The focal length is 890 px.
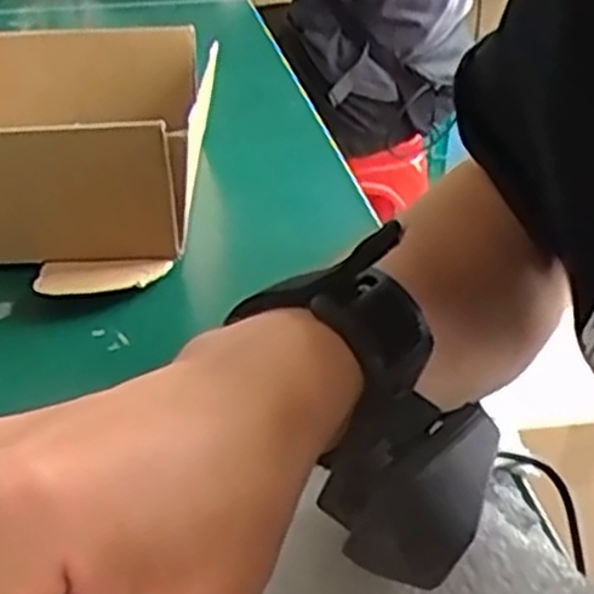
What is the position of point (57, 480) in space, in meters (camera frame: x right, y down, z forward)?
(-0.045, 0.035, 0.164)

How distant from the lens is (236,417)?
0.663 ft

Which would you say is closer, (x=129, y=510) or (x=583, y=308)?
(x=129, y=510)

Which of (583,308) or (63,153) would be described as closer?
(583,308)

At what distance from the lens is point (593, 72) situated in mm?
252

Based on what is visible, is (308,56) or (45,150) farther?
(308,56)

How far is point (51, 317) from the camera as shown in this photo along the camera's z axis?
41.1 centimetres

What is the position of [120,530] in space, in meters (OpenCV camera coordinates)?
(-0.034, 0.045, 0.168)

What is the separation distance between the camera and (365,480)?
25.1cm

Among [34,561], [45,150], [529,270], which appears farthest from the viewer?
[45,150]

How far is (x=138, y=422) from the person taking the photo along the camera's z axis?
0.193 meters

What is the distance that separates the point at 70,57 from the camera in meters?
0.588

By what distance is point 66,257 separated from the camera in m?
0.455

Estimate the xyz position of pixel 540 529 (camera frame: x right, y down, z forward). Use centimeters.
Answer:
(7.9, 7.6, 29.6)

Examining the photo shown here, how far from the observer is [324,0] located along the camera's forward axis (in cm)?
139.6

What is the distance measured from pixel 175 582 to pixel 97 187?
0.290 m

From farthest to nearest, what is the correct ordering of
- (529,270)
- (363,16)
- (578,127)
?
1. (363,16)
2. (529,270)
3. (578,127)

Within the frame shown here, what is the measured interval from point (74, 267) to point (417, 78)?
1.014 metres

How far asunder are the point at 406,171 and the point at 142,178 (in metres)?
1.134

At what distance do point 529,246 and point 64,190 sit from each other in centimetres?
21.8

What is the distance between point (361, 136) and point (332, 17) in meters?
0.181

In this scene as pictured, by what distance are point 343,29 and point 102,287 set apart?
1.013m

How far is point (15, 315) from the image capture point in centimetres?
42.2
